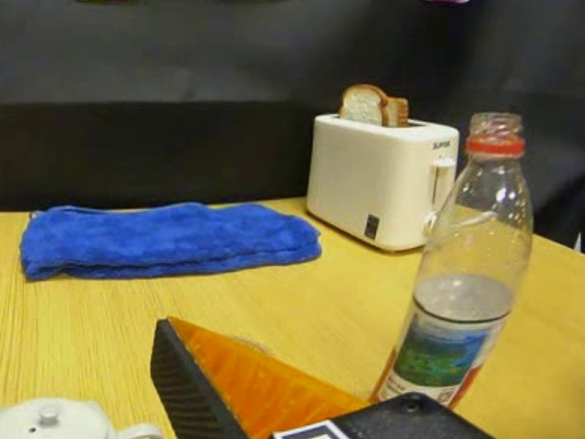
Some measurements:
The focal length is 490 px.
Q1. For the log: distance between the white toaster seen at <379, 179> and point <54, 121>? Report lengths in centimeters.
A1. Measured in 3D, the distance from the white toaster seen at <379, 179> to point <54, 121> is 41.3 cm.

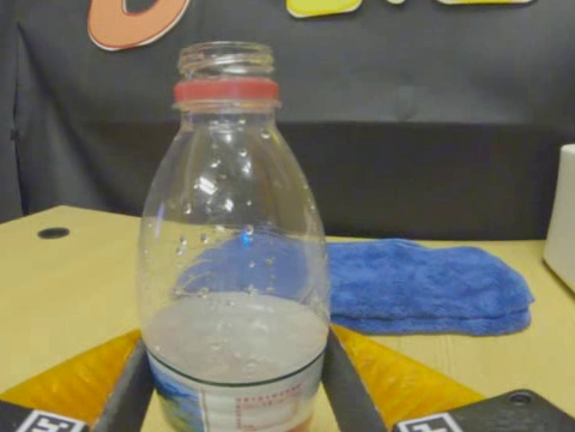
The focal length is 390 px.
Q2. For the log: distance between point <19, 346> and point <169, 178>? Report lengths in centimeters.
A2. Measured in 3D, the distance from point <19, 346> to point <169, 178> is 28.2 cm.

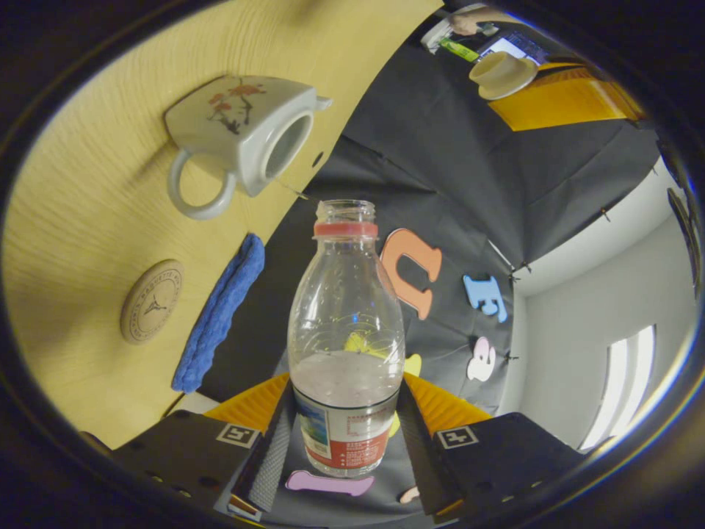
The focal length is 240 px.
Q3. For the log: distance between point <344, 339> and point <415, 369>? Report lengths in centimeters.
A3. Measured in 3D, the distance from point <344, 339> to point <415, 369> is 67.8 cm.

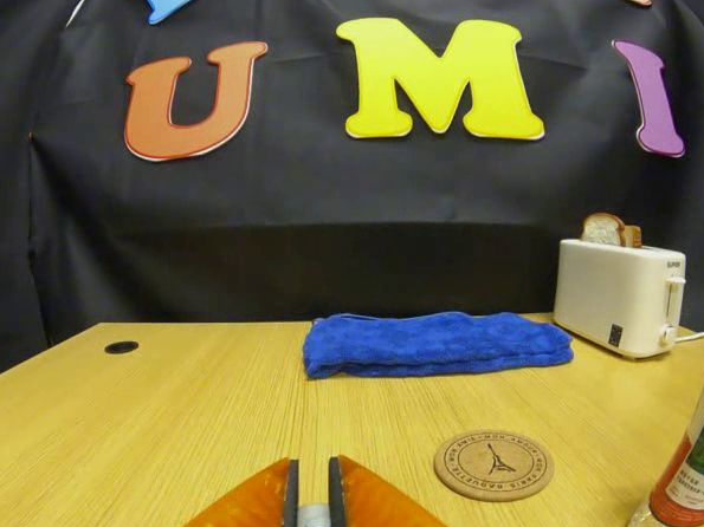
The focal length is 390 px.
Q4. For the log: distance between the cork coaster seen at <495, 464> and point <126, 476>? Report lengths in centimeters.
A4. Measured in 3D, the distance from the cork coaster seen at <495, 464> to point <126, 476> is 25.7 cm.

